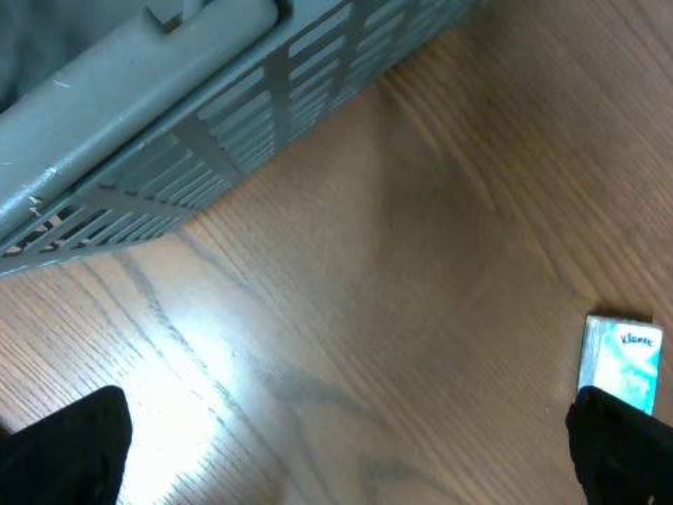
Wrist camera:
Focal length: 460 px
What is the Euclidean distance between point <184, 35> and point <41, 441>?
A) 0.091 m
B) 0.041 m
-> A)
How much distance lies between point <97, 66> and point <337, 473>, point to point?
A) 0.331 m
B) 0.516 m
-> A)
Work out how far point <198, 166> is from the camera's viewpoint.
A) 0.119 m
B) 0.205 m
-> B)
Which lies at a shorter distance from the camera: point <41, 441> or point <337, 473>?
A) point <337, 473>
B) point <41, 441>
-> B)
